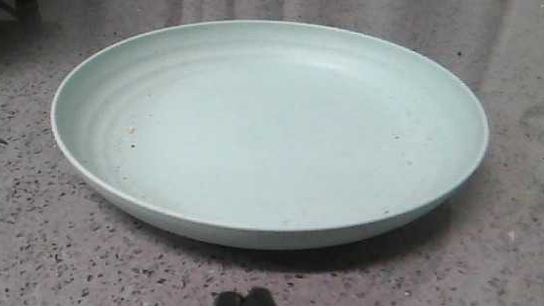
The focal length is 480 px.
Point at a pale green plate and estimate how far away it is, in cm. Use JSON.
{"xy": [267, 127], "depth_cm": 25.8}
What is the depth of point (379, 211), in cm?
20.7
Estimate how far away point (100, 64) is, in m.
0.262
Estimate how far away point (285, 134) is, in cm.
25.3
